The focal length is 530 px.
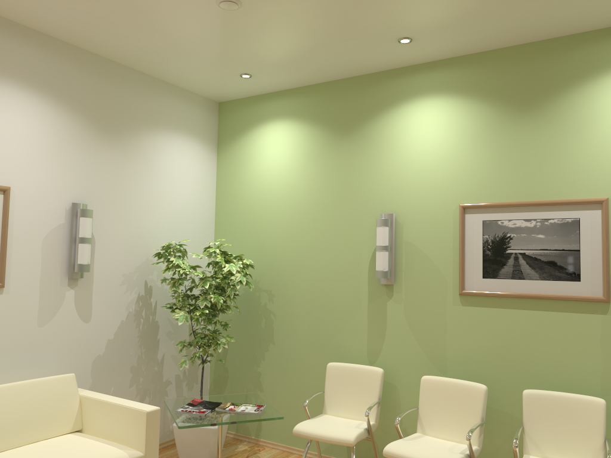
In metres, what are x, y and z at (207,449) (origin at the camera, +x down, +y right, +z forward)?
(1.84, -0.82, 4.42)

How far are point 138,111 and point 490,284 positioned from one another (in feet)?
10.7

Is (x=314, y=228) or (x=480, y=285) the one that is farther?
(x=314, y=228)

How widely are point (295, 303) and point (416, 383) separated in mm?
1291

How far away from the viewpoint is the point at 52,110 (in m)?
3.96

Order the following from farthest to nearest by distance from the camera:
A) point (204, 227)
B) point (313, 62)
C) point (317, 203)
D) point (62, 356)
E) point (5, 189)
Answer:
1. point (204, 227)
2. point (317, 203)
3. point (313, 62)
4. point (62, 356)
5. point (5, 189)

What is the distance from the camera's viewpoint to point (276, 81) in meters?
4.85

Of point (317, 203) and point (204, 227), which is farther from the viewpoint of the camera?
point (204, 227)

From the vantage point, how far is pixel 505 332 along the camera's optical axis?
3835mm

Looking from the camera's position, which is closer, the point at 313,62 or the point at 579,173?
the point at 579,173

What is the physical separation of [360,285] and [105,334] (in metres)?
2.14

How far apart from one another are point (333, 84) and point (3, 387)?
346 cm

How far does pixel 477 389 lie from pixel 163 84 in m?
3.70

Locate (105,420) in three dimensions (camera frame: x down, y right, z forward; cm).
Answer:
(128, -134, 355)

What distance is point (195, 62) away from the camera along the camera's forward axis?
4.43m

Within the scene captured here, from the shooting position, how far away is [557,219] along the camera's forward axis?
3699mm

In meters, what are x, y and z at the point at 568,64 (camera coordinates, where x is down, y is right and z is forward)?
(-1.16, 1.86, 3.73)

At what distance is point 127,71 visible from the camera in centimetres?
454

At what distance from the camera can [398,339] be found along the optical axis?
4.27m

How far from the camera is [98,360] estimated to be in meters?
4.26

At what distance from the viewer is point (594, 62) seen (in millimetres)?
3642

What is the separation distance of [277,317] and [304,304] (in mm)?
325

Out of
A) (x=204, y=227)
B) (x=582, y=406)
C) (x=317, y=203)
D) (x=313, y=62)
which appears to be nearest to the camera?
(x=582, y=406)
